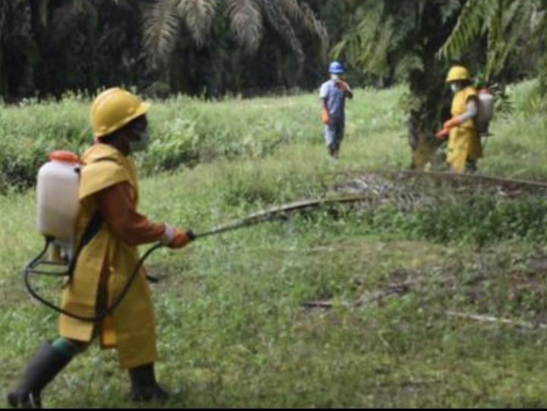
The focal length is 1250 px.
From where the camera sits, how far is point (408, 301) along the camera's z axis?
8445mm

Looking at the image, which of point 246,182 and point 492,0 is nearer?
point 492,0

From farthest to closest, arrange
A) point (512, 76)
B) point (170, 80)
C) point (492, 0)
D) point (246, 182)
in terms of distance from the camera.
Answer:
point (170, 80) → point (512, 76) → point (246, 182) → point (492, 0)

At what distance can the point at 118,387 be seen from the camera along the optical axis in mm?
6828

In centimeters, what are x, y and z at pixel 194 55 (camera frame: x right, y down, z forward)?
(-222, -424, 3528)

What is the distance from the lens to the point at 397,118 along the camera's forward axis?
25.2 meters

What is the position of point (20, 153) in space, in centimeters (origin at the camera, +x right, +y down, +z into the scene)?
(-388, -79, 1914)

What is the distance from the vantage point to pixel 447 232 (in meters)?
11.0

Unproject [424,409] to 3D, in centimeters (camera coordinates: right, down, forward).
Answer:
(73, 100, 609)

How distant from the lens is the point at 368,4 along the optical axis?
1484 centimetres

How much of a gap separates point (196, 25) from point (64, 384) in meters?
23.6

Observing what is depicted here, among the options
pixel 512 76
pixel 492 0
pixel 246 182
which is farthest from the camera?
pixel 512 76

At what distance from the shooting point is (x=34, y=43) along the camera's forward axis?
32.5 meters

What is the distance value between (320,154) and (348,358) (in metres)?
12.5

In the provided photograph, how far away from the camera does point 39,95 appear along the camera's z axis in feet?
109

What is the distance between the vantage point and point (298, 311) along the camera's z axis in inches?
336

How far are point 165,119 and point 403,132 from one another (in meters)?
4.27

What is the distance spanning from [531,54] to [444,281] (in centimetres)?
257

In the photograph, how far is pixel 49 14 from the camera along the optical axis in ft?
105

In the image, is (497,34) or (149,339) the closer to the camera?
(149,339)

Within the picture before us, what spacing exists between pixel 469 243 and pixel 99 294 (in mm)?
5124

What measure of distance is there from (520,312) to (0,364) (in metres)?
3.39

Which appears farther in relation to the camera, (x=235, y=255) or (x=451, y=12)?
(x=451, y=12)
